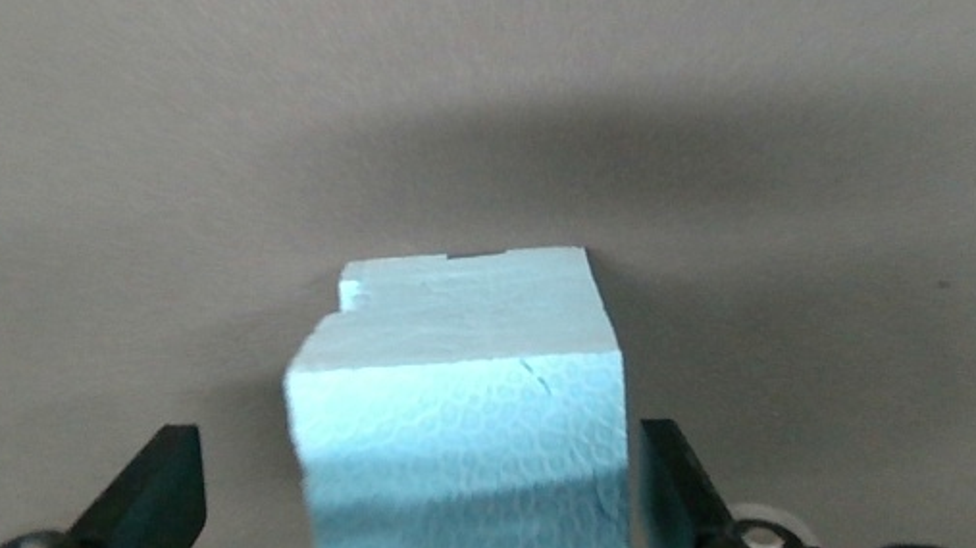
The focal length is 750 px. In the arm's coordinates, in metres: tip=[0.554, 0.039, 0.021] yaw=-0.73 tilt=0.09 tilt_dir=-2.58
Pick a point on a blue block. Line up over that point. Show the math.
Blue block: at (464, 458)
Where the gripper would land: (423, 470)
Gap right in the picture: about 0.011 m
Gap up in the picture: about 0.023 m
Picture right, in the arm's axes = (cos(yaw), sin(yaw)) = (cos(-0.73), sin(-0.73)) = (0.745, -0.667)
Picture up, in the arm's axes = (-sin(yaw), cos(yaw)) = (0.667, 0.745)
Move = gap right * picture right + gap up * picture up = 0.011 * (0.745, -0.667) + 0.023 * (0.667, 0.745) = (0.024, 0.010) m
Target = tip + move = (0.554, 0.039) + (0.024, 0.010) = (0.578, 0.049) m
Distance to move = sqrt(0.024^2 + 0.010^2) = 0.026 m
Lined up already (within 0.02 m)? 0.026 >= 0.02, so no
